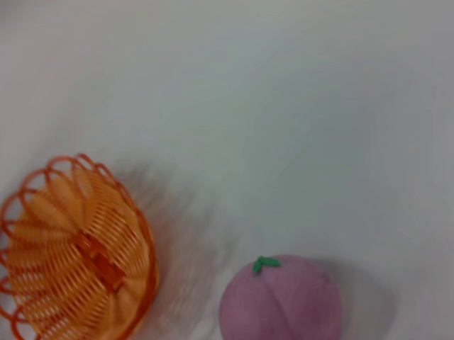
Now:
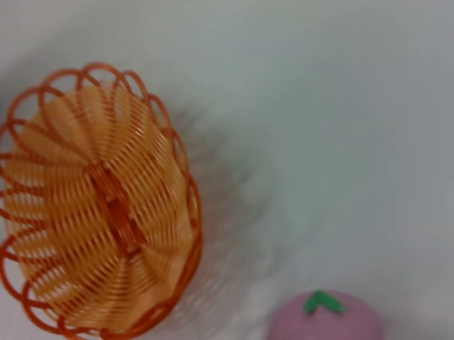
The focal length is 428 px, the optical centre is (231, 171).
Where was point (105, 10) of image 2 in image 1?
[61, 121]
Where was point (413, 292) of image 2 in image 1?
[328, 231]
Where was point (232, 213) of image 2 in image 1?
[187, 230]
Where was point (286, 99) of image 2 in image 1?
[205, 131]
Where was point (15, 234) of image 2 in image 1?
[23, 304]
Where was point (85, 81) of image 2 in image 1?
[51, 174]
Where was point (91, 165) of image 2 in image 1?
[73, 236]
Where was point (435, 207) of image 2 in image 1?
[327, 164]
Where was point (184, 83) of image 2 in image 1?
[130, 150]
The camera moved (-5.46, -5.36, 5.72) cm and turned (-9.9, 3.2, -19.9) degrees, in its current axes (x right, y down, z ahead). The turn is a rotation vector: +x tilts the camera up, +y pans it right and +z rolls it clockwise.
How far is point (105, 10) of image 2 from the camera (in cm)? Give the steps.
Match in image 1: (61, 121)
Lens distortion: small
With the camera's turn undone = (61, 121) rotated by (9.9, -3.2, 19.9) degrees = (67, -21)
Parallax in x = 67 − 105 = -38 px
Pixels from centre = 67 − 231 = -164 px
Depth = (focal length × move right − pixels from centre × move ahead) / parallax = (428 × (-5.46) − (-164) × 5.72) / (-38) = (-2336.88 − (-938.08)) / (-38) = -1398.8 / (-38) = 36.8 cm
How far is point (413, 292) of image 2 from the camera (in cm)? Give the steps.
Match in image 1: (328, 231)
Lens distortion: small
With the camera's turn undone = (328, 231) rotated by (9.9, -3.2, 19.9) degrees = (289, 182)
Parallax in x = 289 − 413 = -124 px
Pixels from centre = 289 − 231 = 58 px
Depth = (focal length × move right − pixels from centre × move ahead) / parallax = (428 × (-5.46) − 58 × 5.72) / (-124) = (-2336.88 − 331.76) / (-124) = -2668.64 / (-124) = 21.5 cm
